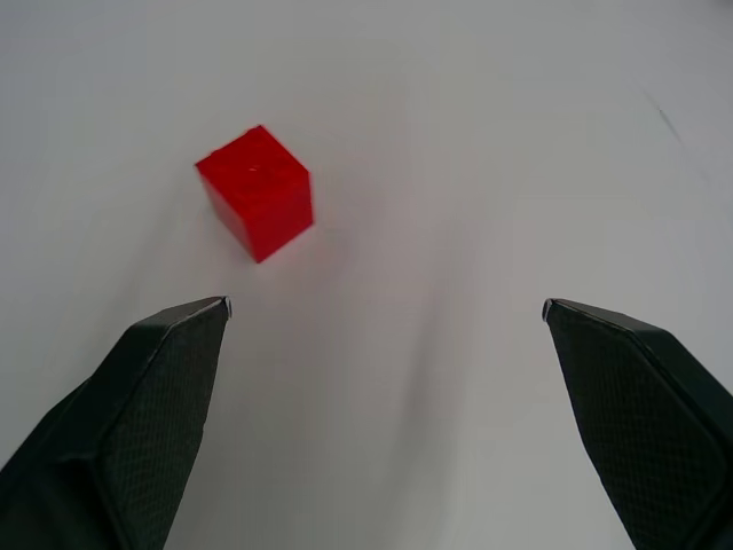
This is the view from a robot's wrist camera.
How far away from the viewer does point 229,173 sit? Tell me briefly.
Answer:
Roughly 16.7 cm from the viewpoint.
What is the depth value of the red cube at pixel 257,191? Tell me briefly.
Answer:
About 16.5 cm from the camera.
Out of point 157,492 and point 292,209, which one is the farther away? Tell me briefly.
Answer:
Probably point 292,209.
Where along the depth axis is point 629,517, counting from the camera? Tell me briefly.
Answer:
Looks like 7.0 cm.
